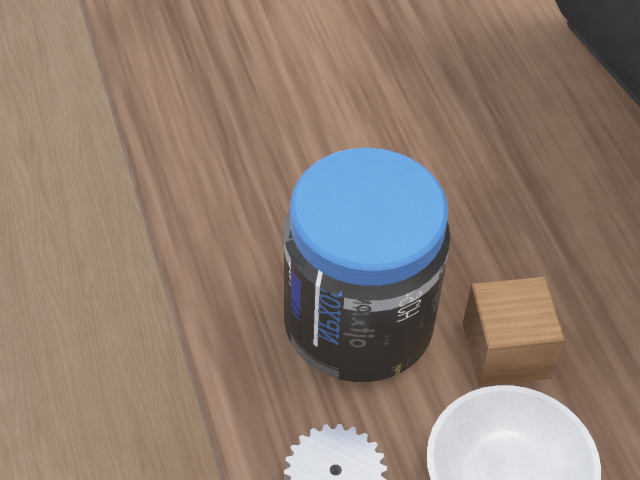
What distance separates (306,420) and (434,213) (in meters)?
0.12

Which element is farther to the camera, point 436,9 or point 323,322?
point 436,9

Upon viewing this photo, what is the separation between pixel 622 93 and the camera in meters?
0.67

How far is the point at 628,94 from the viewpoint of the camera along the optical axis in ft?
2.20

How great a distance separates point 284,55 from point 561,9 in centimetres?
17.0

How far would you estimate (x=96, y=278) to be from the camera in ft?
4.38

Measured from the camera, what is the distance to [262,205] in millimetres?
617

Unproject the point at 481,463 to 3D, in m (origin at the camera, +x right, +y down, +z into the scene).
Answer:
(0.074, 0.102, 0.523)

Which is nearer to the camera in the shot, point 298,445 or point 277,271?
point 298,445

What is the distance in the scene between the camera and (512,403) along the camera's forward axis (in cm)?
53.1

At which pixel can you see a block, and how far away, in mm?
[512, 331], 528 mm

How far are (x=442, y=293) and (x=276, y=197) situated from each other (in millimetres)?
106

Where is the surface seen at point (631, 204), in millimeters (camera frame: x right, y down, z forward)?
(170, -19, 623)

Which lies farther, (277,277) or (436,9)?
(436,9)

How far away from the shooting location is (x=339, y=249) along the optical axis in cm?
48.1

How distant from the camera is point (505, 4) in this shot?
2.359 ft

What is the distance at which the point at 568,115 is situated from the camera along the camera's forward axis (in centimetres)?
66.2

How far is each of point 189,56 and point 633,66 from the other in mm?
258
